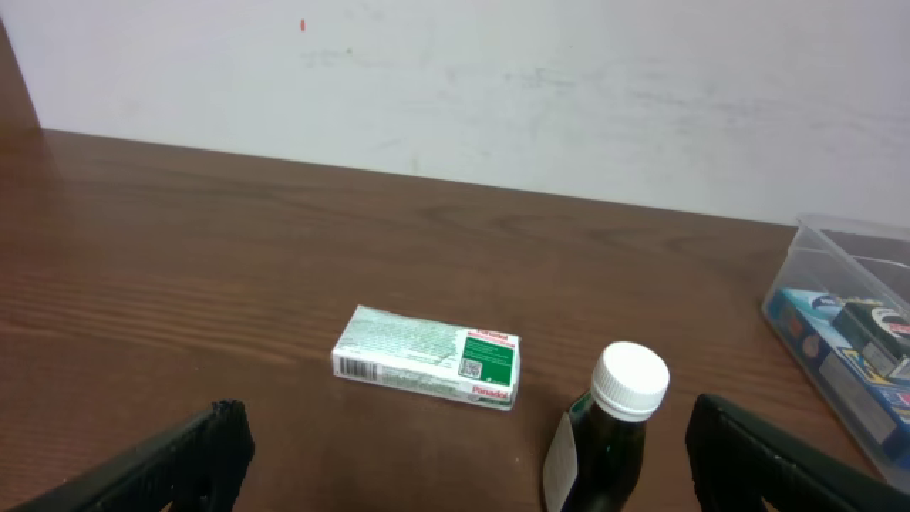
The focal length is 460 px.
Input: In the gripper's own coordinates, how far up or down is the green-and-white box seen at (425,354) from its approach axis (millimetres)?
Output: 120 millimetres down.
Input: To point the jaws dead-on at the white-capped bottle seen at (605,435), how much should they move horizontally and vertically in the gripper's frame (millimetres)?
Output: 66 millimetres right, 90 millimetres down.
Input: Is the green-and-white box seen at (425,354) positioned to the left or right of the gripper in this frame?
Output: Left.
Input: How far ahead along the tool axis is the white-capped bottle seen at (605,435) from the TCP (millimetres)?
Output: 79 millimetres.
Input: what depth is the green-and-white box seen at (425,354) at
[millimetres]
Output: 305 millimetres.
